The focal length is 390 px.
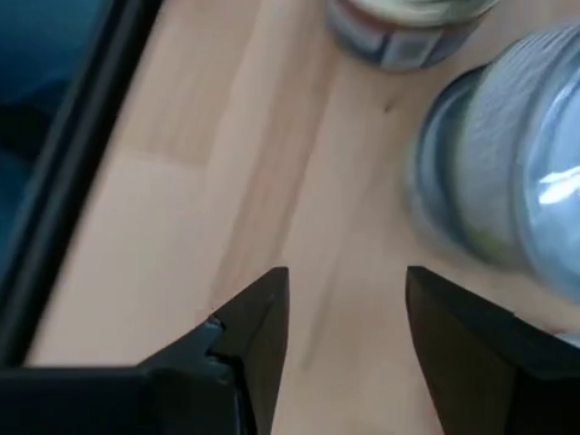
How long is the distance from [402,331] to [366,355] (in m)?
0.020

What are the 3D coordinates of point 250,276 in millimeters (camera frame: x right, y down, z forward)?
(-18, 27, 183)

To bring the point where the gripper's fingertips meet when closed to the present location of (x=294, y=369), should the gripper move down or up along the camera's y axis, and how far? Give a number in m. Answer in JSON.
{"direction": "down", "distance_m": 0.050}

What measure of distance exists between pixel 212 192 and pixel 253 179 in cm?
2.0

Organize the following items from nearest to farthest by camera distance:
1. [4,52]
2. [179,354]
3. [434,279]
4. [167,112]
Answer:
[179,354] < [434,279] < [167,112] < [4,52]

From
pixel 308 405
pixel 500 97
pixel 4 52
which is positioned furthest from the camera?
pixel 4 52

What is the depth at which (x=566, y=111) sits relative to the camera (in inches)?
3.92

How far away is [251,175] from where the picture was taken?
0.189m

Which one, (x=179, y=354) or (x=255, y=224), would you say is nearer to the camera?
(x=179, y=354)

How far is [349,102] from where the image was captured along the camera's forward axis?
7.51 inches

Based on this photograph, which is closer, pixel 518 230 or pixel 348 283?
pixel 518 230

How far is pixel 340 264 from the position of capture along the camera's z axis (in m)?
0.181

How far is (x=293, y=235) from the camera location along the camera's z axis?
0.604 ft

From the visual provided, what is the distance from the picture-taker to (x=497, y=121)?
0.113 metres

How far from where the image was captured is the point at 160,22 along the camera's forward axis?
202mm

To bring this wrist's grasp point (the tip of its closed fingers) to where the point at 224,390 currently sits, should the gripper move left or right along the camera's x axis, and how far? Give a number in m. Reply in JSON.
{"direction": "left", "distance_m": 0.024}

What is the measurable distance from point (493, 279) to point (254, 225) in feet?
0.371

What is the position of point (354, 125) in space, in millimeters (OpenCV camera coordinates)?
(31, -45, 189)

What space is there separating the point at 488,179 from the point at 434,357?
59 mm

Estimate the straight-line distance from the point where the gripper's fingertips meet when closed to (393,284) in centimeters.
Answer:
7.8

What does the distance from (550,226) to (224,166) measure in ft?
0.448

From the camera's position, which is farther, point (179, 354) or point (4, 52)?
point (4, 52)

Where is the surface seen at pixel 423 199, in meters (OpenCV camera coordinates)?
(0.058, -0.008, 0.170)

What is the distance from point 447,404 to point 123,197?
16.4cm

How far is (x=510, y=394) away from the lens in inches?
2.32

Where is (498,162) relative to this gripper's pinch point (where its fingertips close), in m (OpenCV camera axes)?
(0.045, -0.034, 0.003)

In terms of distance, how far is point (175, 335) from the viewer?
181 millimetres
